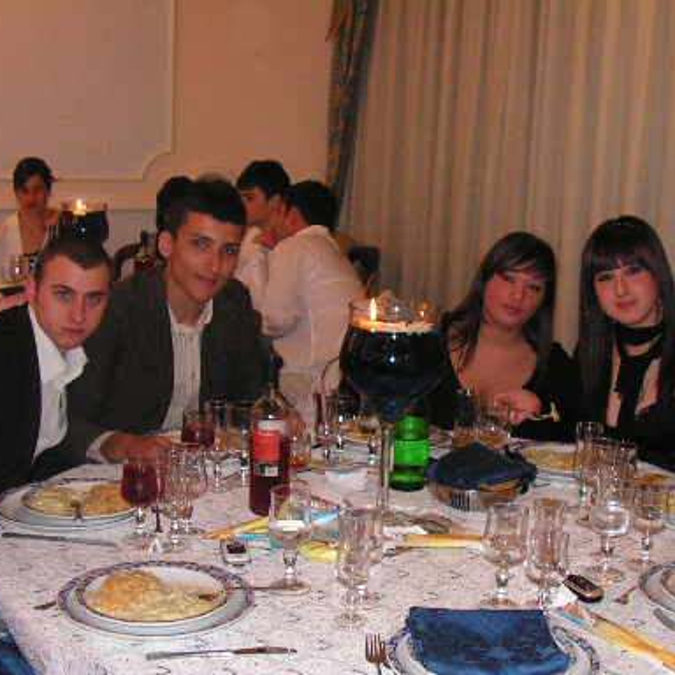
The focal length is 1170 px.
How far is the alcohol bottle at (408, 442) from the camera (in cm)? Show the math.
Endpoints: (417, 403), (412, 491)
True span: about 17.9 cm
Apparent span = sqrt((417 - 412)^2 + (491 - 403)^2) = 88 px
Depth = focal length * true span / apparent span = 1170 * 17.9 / 88 = 238.0 cm
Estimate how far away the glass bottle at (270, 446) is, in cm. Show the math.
Endpoints: (268, 393), (268, 514)
True span: about 21.8 cm
Apparent span = 514 - 393 = 121 px
Depth = focal length * true span / apparent span = 1170 * 21.8 / 121 = 210.8 cm
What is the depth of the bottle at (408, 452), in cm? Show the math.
Endpoints: (417, 403), (411, 491)
True span: about 18.0 cm
Apparent span = sqrt((417 - 411)^2 + (491 - 403)^2) = 88 px
Depth = focal length * true span / apparent span = 1170 * 18.0 / 88 = 239.3 cm
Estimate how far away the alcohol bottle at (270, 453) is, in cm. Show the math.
Endpoints: (268, 392), (268, 514)
True span: about 21.9 cm
Apparent span = 514 - 392 = 122 px
Depth = focal length * true span / apparent span = 1170 * 21.9 / 122 = 210.0 cm
